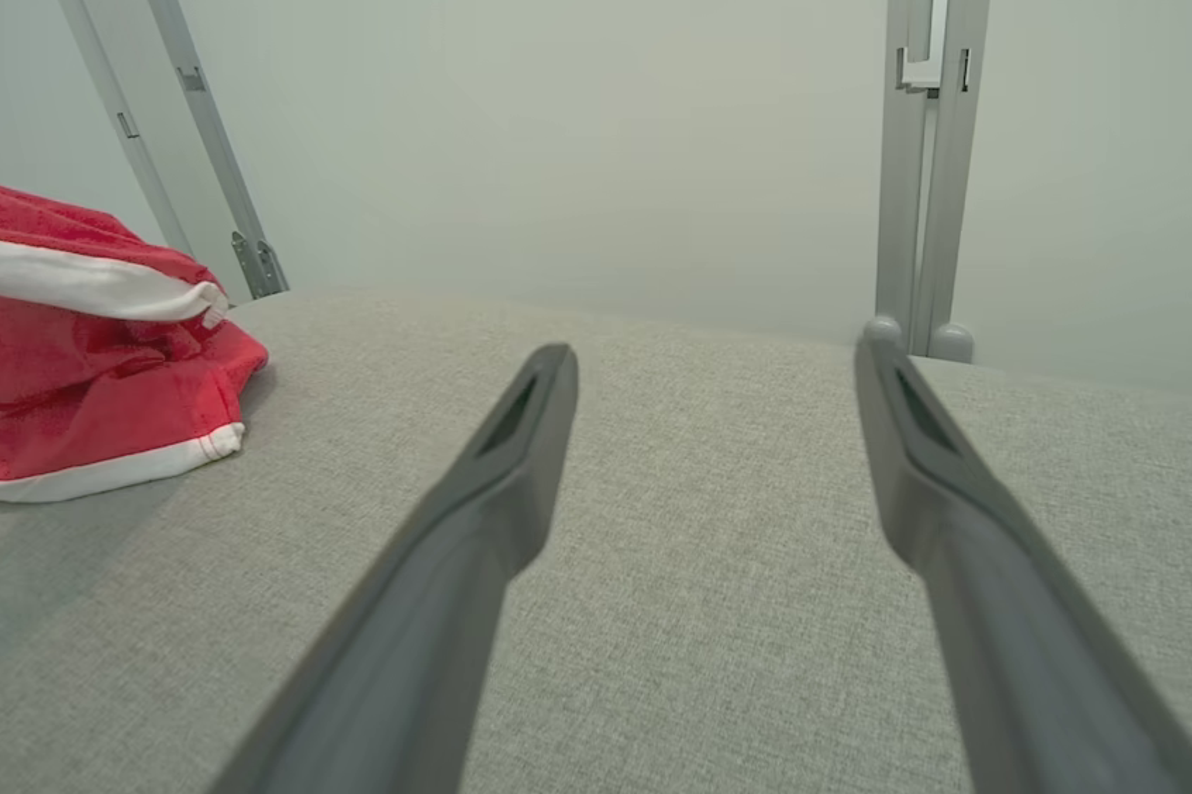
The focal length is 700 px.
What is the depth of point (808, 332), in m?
0.753
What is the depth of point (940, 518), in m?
0.076
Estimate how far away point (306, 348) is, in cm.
47.9
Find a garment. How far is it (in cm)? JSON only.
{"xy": [28, 366], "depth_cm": 33.8}
